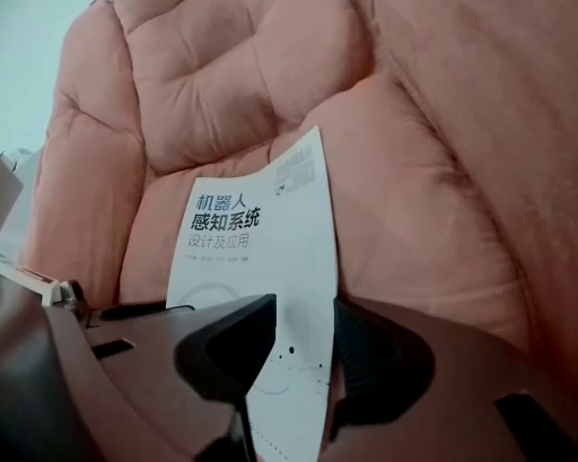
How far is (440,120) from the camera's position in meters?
0.055

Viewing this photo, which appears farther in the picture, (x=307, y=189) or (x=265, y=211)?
(x=265, y=211)

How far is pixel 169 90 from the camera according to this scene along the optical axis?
0.176 meters

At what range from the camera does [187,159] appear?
220mm

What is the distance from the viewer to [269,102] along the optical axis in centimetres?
16.7

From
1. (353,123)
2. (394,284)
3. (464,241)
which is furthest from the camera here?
(353,123)

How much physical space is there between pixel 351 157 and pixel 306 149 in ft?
0.155

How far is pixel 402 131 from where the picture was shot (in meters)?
0.076

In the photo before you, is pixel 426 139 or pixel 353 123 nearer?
pixel 426 139

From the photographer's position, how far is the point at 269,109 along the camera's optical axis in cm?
17.3

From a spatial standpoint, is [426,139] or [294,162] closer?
[426,139]

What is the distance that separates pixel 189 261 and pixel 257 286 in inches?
3.28

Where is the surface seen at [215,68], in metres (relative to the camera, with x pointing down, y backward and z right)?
(-0.214, -0.163, -0.107)

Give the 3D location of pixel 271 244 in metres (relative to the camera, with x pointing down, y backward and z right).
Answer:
(0.011, -0.136, -0.014)

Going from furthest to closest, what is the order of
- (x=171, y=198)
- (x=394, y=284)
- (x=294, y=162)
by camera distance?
(x=171, y=198), (x=294, y=162), (x=394, y=284)

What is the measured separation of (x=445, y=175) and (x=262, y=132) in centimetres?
20.3

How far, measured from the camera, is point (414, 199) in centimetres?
6.8

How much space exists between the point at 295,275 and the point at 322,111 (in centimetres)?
14.2

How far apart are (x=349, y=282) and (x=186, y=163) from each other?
261mm

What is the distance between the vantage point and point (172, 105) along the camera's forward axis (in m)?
0.182

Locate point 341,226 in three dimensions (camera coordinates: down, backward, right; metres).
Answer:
(-0.002, -0.098, 0.031)

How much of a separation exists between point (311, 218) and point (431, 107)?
10.0 centimetres

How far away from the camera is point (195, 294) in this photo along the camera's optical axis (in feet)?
0.508
